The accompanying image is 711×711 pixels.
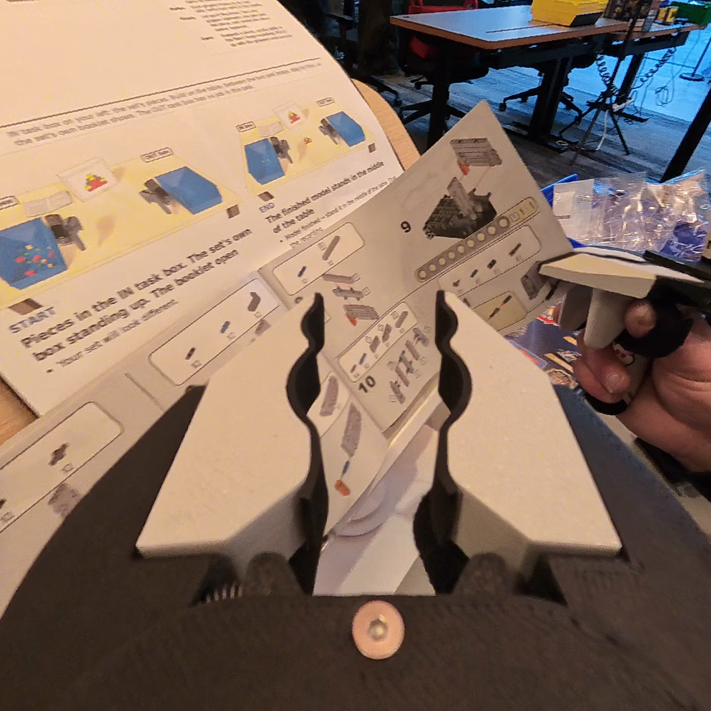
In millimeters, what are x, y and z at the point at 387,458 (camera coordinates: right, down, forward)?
(20, 61, 250)

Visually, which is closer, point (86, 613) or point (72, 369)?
point (86, 613)

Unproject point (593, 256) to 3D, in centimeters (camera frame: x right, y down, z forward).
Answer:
(14.3, -6.0, 23.8)

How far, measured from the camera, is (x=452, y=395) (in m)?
0.104

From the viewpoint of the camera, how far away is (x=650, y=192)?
57.1cm

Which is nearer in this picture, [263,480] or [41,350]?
[263,480]

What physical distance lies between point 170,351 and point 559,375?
0.400 m

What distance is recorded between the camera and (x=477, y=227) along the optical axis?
24.0 centimetres

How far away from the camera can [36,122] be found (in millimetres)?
198

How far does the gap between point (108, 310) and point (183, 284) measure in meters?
0.035

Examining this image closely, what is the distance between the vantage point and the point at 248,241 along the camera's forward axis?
0.238 meters

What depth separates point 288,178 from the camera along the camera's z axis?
0.261 meters

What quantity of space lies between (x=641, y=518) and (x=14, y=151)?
0.259 metres

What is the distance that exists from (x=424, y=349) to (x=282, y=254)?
0.112 metres

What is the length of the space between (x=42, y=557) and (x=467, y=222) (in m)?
0.235

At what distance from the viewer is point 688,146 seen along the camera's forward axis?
1.267m

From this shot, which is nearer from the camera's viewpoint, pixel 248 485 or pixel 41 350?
pixel 248 485

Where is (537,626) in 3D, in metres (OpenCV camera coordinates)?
(0.022, 0.032, 0.049)

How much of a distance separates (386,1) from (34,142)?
3283 millimetres

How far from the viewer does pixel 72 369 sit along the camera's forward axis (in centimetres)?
18.4

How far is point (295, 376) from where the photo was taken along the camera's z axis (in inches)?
3.85
